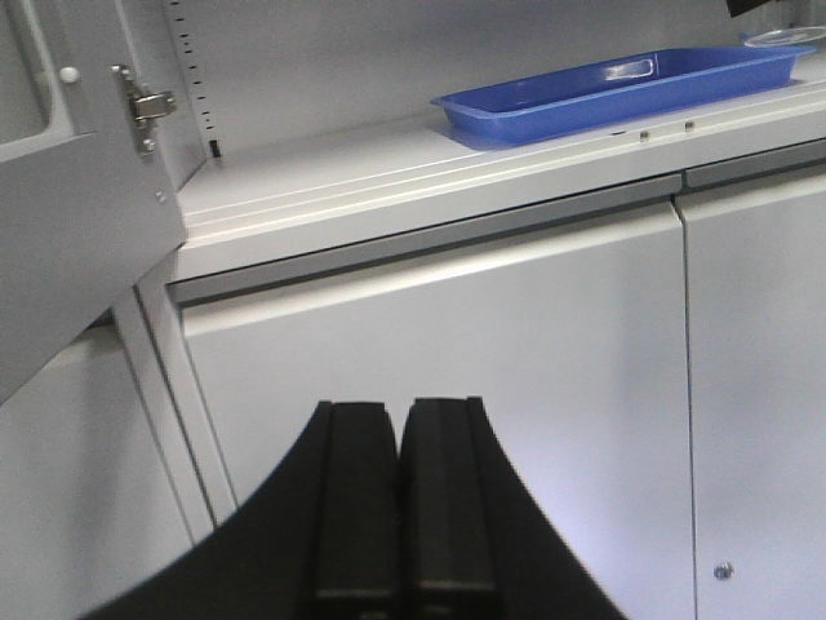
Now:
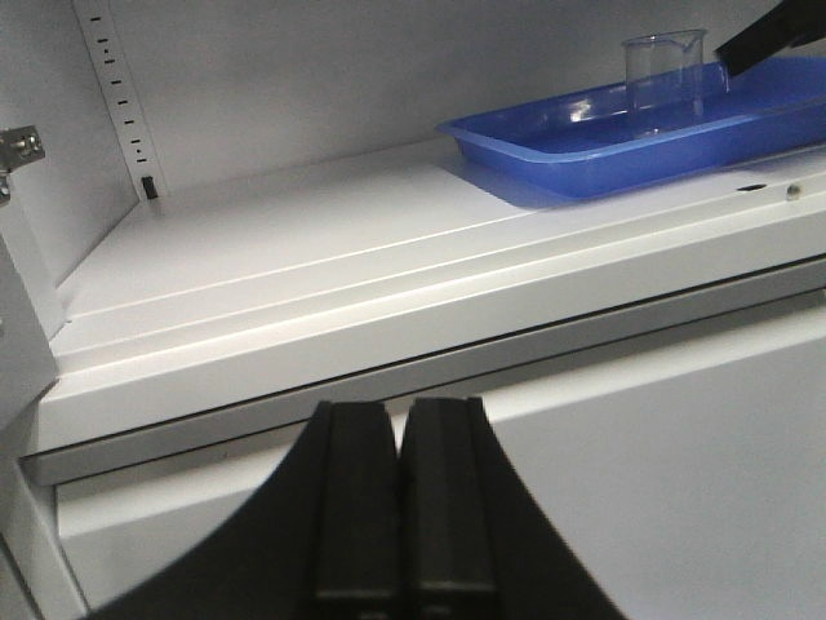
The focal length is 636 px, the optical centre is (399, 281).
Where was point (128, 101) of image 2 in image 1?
[201, 82]
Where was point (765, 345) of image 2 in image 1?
[620, 232]
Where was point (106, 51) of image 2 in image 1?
[186, 43]
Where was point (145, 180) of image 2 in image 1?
[211, 142]
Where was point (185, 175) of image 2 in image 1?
[240, 139]
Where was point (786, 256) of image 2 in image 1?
[632, 175]
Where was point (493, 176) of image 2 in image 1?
[466, 134]
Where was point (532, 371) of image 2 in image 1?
[470, 246]
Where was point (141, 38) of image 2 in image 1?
[209, 34]
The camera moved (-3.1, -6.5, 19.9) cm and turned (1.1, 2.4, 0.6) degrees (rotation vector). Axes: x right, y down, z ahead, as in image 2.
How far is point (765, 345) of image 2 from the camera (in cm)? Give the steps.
In image 1: (620, 232)
Lens distortion: small
Without the rotation = (620, 232) rotated by (-1.1, -2.4, -0.6) degrees = (590, 243)
Disparity in x = 590 - 765 = -175 px
Pixels from centre = 590 - 399 = 191 px
Depth = (focal length * move right - pixels from centre * move ahead) / disparity = (636 * (-3.1) - 191 * 19.9) / (-175) = (-1971.6 - 3800.9) / (-175) = -5772.5 / (-175) = 33.0 cm
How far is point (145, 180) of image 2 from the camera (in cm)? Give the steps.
In image 1: (211, 142)
Lens distortion: small
Without the rotation = (211, 142) rotated by (-1.1, -2.4, -0.6) degrees = (181, 155)
Disparity in x = 181 - 145 = 36 px
Pixels from centre = 181 - 399 = -218 px
Depth = (focal length * move right - pixels from centre * move ahead) / disparity = (636 * (-3.1) - (-218) * 19.9) / 36 = (-1971.6 - (-4338.2)) / 36 = 2366.6 / 36 = 65.7 cm
